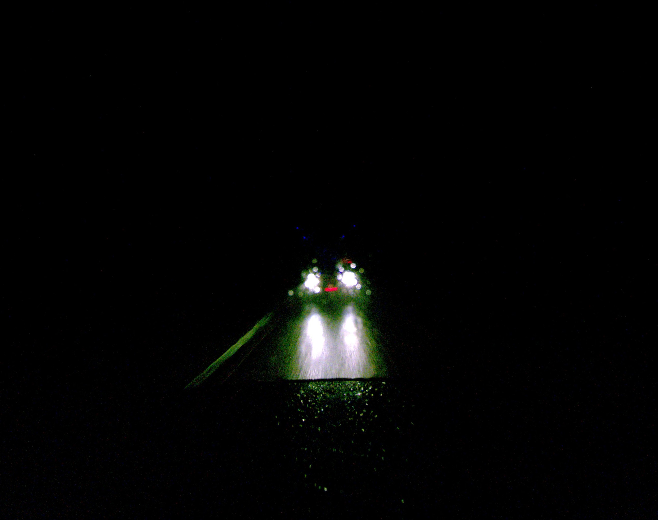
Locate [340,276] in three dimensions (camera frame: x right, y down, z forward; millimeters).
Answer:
(444, 627, 10542)

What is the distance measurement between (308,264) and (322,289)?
186ft

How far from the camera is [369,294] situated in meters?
11.2

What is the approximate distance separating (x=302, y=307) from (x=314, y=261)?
70.5m

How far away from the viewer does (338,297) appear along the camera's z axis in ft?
31.1

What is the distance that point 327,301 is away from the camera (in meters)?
9.84

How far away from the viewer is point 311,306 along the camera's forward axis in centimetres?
893

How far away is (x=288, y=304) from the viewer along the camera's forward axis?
30.6ft

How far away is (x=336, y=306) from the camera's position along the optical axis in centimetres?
872

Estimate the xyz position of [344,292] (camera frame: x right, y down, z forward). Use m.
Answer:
(0.60, 1.28, 9.91)

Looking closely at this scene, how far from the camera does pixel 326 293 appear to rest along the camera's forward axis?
9.15m

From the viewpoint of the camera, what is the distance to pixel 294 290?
13076 millimetres

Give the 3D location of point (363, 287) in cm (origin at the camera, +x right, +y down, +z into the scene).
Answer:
(202, 152, 1408)

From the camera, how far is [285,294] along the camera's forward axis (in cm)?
1184
